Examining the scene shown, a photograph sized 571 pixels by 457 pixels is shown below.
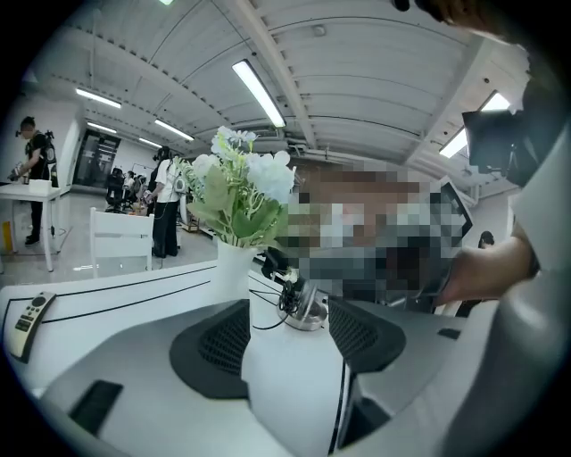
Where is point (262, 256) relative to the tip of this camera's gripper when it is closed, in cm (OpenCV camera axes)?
(-49.9, 45.0, 243.9)

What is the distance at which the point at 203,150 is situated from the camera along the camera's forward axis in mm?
3942

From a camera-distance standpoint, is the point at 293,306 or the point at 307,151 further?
the point at 307,151

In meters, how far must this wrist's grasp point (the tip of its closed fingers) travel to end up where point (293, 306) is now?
0.277

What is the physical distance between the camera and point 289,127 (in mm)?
2392

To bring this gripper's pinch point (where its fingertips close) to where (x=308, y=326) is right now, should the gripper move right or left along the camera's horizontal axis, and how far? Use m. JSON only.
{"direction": "right", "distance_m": 0.043}

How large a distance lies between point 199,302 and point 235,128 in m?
3.787

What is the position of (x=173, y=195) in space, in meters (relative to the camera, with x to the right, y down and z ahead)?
(-1.541, -0.480, 1.462)

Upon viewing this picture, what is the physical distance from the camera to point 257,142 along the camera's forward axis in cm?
278.0

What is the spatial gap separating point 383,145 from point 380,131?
0.364 metres

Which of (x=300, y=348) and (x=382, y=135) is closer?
(x=300, y=348)

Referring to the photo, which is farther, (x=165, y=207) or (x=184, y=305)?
(x=165, y=207)

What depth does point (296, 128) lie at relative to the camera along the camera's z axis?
2.392 m

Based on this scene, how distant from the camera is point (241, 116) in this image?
7.560ft

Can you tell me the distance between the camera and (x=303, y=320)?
31.1cm

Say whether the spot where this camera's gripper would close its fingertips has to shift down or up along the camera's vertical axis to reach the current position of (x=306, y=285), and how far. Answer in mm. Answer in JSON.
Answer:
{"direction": "down", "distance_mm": 100}

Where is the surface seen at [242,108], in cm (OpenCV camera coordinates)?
(-90.4, -240.8, 203.7)

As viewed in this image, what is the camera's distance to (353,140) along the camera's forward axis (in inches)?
85.81

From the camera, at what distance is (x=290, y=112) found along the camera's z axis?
1940 mm

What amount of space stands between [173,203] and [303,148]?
2537 mm

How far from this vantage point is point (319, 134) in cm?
236.3

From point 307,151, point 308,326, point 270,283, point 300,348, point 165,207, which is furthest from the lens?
point 307,151

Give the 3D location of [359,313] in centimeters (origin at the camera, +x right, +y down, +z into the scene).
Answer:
(4.2, 4.9, 6.7)

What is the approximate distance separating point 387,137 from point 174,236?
12.439 feet

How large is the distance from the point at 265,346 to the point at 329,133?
3.053 meters

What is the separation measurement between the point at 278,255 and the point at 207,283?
3.719ft

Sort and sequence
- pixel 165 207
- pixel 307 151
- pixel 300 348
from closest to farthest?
pixel 300 348 → pixel 165 207 → pixel 307 151
